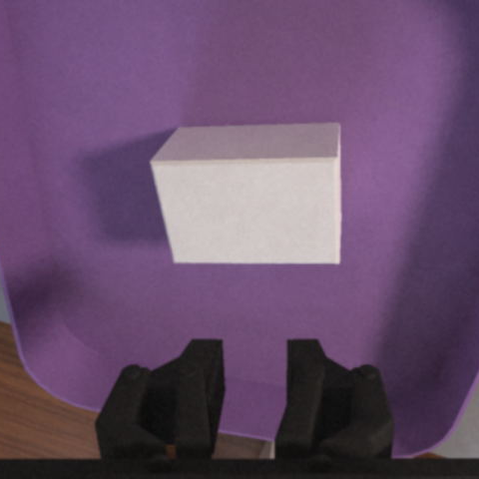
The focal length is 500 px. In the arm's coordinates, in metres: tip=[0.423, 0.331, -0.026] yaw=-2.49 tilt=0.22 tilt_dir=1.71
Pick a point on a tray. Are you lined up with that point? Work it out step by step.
Tray: pixel (418, 184)
Spot straight below the gripper: (279, 256)
Gap right in the image ~ 0.059 m
Gap up in the image ~ 0.016 m
Image right, in the arm's axes = (cos(yaw), sin(yaw)) = (cos(-2.49), sin(-2.49)) = (-0.795, -0.606)
Image up, in the arm's axes = (-sin(yaw), cos(yaw)) = (0.606, -0.795)
Move = gap right * image right + gap up * image up = 0.059 * (-0.795, -0.606) + 0.016 * (0.606, -0.795) = (-0.037, -0.048) m
Goal = tip + move = (0.423, 0.331) + (-0.037, -0.048) = (0.386, 0.283) m
Length of the move = sqrt((-0.037)**2 + (-0.048)**2) = 0.061 m
Lined up (within 0.02 m)? 0.061 >= 0.02, so no
